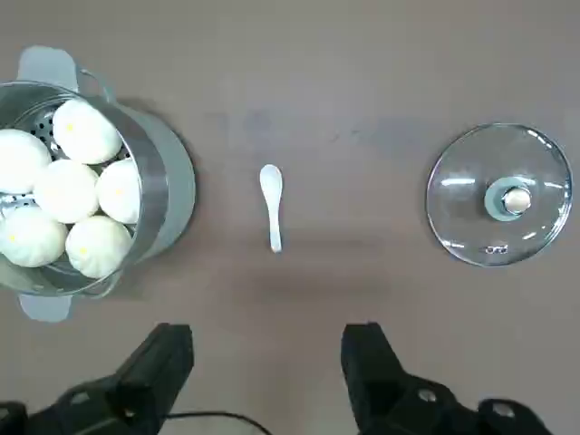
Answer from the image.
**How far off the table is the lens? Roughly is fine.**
59 cm

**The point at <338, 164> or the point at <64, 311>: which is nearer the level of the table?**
the point at <338, 164>

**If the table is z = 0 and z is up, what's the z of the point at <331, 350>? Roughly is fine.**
0 cm

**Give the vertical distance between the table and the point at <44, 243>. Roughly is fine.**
17 cm

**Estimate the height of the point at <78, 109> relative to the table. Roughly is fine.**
18 cm

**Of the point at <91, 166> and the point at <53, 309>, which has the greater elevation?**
the point at <53, 309>

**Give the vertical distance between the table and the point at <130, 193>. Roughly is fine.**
18 cm

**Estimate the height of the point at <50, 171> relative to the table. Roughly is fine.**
17 cm

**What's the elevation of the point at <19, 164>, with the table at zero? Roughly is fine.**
18 cm

